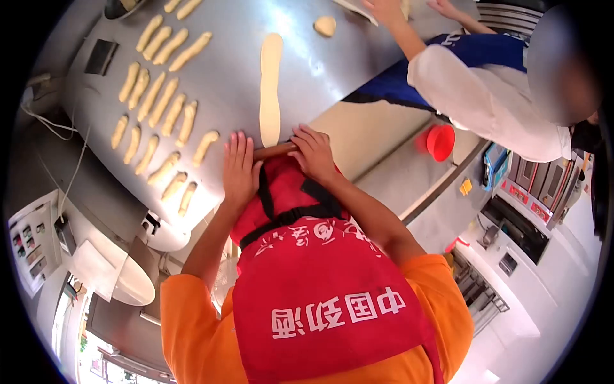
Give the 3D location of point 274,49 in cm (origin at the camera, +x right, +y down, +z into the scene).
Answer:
(-8.0, -34.7, 38.7)

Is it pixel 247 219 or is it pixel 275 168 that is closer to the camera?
pixel 247 219

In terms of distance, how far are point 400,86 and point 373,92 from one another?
0.129 meters

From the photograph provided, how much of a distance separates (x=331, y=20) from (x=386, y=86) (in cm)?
31.2

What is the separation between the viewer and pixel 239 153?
0.456 metres

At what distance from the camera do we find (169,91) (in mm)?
347

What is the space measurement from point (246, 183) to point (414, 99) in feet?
1.990

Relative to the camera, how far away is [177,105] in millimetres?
365

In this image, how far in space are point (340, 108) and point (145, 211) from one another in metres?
1.099

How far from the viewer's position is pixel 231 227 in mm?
459

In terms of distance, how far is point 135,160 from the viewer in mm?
391

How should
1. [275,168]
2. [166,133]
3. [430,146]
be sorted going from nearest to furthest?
[166,133] → [275,168] → [430,146]

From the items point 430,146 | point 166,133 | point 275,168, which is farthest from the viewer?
point 430,146

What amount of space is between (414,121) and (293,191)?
139.2 cm

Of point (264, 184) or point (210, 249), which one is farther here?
point (264, 184)

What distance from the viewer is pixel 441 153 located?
1.333 metres

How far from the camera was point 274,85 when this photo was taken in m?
0.432

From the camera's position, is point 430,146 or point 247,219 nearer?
point 247,219

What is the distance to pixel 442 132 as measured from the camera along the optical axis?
4.387 ft

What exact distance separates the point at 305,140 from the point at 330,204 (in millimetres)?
173

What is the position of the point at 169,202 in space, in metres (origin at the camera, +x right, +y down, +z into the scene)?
(-0.417, 0.036, 0.487)

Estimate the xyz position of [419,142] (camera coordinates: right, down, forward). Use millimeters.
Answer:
(937, -400, 1403)

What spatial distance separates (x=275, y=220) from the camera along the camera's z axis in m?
0.417
